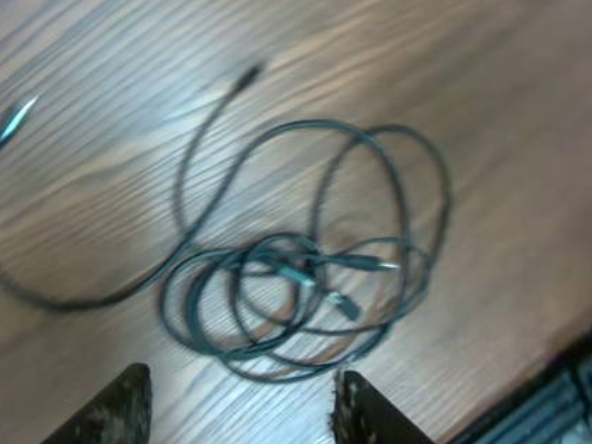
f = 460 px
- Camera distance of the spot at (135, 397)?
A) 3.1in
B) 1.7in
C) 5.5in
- A
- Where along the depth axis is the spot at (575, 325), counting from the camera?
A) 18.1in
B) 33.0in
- A
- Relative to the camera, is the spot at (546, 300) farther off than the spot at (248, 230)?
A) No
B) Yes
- B
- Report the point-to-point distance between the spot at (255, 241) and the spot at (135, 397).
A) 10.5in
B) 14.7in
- A
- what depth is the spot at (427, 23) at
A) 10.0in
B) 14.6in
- B
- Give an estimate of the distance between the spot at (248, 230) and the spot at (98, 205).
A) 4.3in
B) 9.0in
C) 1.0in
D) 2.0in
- A
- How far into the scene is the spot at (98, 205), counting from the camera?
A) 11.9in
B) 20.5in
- A
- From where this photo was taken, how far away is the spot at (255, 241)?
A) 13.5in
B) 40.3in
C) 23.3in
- A
